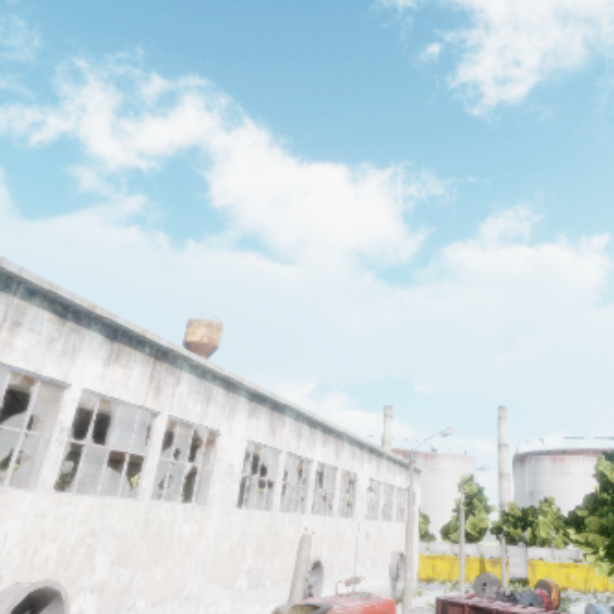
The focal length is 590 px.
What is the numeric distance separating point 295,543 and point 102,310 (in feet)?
58.7

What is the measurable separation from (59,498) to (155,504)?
13.6 feet

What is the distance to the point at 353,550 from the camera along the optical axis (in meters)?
38.4

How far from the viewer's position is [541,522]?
7133cm

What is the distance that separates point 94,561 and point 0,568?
3119 mm

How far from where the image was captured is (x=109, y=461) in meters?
43.1

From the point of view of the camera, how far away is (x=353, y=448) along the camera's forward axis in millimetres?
38903

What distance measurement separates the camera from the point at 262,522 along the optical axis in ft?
90.1

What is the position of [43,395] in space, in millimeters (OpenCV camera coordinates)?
(-7946, 2565, 20648)

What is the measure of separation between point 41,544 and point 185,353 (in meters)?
6.73

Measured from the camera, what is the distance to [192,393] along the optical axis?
888 inches

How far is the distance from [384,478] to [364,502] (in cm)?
510

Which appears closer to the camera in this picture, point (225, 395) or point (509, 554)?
point (225, 395)

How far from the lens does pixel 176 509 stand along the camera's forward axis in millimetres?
21715

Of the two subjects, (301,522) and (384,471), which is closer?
(301,522)

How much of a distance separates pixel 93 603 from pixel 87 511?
2488 mm

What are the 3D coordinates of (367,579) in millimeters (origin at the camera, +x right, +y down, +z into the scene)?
(4478, 17500, 41063)

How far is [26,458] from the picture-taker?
66.6ft

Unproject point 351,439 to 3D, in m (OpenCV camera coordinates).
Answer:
(3.19, 8.13, 38.58)

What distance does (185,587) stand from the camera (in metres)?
22.2

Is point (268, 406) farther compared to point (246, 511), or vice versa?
point (268, 406)

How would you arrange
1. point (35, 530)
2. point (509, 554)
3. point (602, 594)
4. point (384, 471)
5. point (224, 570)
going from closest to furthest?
1. point (35, 530)
2. point (224, 570)
3. point (384, 471)
4. point (602, 594)
5. point (509, 554)

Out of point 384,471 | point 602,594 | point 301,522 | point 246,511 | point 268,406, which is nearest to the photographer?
point 246,511
